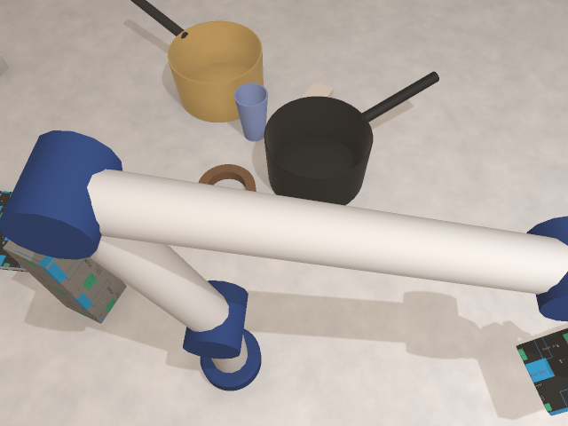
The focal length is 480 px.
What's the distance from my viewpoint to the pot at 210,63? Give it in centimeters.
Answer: I'd say 114.6 centimeters.
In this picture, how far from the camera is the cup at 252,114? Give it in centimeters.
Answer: Somewhere near 94.0 centimeters.
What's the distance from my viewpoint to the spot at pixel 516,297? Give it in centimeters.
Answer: Maybe 82.2 centimeters.
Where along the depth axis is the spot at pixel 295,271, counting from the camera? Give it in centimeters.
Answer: Around 85.6 centimeters.
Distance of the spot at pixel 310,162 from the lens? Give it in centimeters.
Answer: That's 98.3 centimeters.
